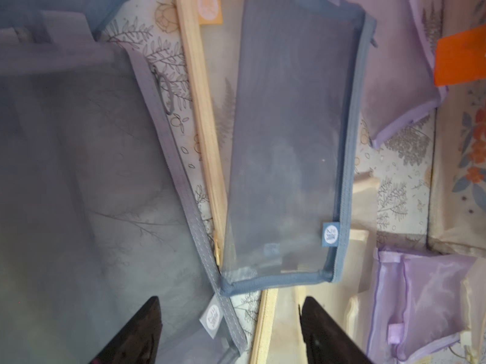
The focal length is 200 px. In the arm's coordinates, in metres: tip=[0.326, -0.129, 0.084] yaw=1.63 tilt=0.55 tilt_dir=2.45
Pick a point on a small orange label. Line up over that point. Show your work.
Small orange label: at (467, 51)
Going straight down, the gripper lands at: (198, 249)
Offset right in the picture: about 0.210 m
Offset up in the picture: about 0.149 m
Picture right, in the arm's axes = (cos(yaw), sin(yaw)) = (cos(1.63), sin(1.63)) = (-0.059, 0.998)
Picture up, in the arm's axes = (-sin(yaw), cos(yaw)) = (-0.998, -0.059)
Move = offset right * picture right + offset up * picture up = 0.210 * (-0.059, 0.998) + 0.149 * (-0.998, -0.059) = (-0.161, 0.201) m
Goal = tip + move = (0.326, -0.129) + (-0.161, 0.201) = (0.165, 0.072) m
Length of the move = sqrt((-0.161)^2 + 0.201^2) = 0.258 m
Lined up to begin with (within 0.02 m)? 0.258 >= 0.02, so no
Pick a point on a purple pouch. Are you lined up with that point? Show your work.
Purple pouch: at (418, 321)
Going straight down, the gripper lands at: (198, 249)
Offset right in the picture: about 0.264 m
Offset up in the picture: about -0.115 m
Picture right, in the arm's axes = (cos(yaw), sin(yaw)) = (cos(1.63), sin(1.63)) = (-0.059, 0.998)
Picture up, in the arm's axes = (-sin(yaw), cos(yaw)) = (-0.998, -0.059)
Move = offset right * picture right + offset up * picture up = 0.264 * (-0.059, 0.998) + (-0.115) * (-0.998, -0.059) = (0.099, 0.270) m
Goal = tip + move = (0.326, -0.129) + (0.099, 0.270) = (0.425, 0.141) m
Length of the move = sqrt(0.099^2 + 0.270^2) = 0.288 m
Lined up (within 0.02 m)? 0.288 >= 0.02, so no
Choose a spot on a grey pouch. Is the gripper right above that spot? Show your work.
Grey pouch: at (305, 39)
Going straight down, the gripper lands at: (198, 249)
Offset right in the picture: about 0.097 m
Offset up in the picture: about 0.167 m
Picture right, in the arm's axes = (cos(yaw), sin(yaw)) = (cos(1.63), sin(1.63)) = (-0.059, 0.998)
Picture up, in the arm's axes = (-sin(yaw), cos(yaw)) = (-0.998, -0.059)
Move = offset right * picture right + offset up * picture up = 0.097 * (-0.059, 0.998) + 0.167 * (-0.998, -0.059) = (-0.172, 0.087) m
Goal = tip + move = (0.326, -0.129) + (-0.172, 0.087) = (0.154, -0.042) m
Length of the move = sqrt((-0.172)^2 + 0.087^2) = 0.193 m
Lined up (within 0.02 m)? 0.193 >= 0.02, so no
